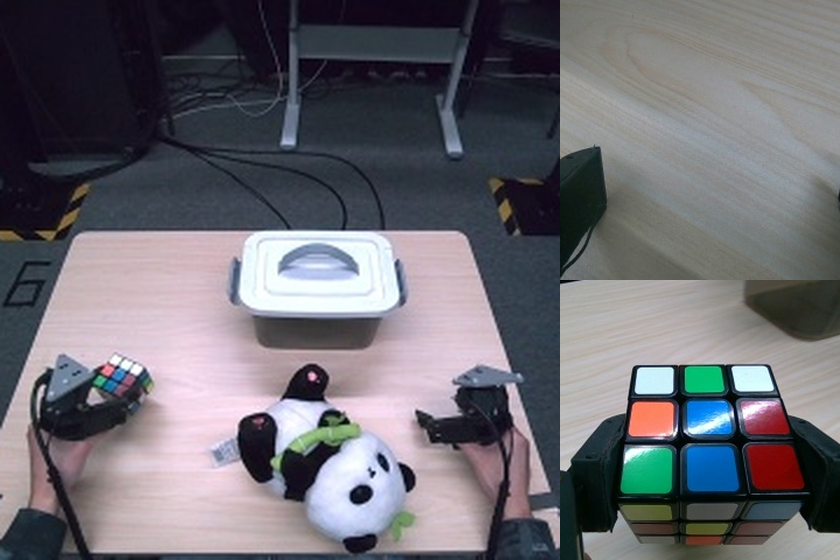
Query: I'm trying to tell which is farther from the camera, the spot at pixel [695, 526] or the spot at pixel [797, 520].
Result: spot at pixel [797, 520]
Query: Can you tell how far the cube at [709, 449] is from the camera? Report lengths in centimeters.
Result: 7.5
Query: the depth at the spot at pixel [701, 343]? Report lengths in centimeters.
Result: 27.1
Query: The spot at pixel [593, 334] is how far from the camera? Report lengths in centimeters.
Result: 27.4
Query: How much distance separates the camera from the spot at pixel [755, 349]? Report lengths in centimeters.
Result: 26.8
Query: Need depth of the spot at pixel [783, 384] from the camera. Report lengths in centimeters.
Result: 23.4
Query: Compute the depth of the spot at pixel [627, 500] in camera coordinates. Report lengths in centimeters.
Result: 6.5
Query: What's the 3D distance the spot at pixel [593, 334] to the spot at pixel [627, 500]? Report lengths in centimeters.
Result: 26.0
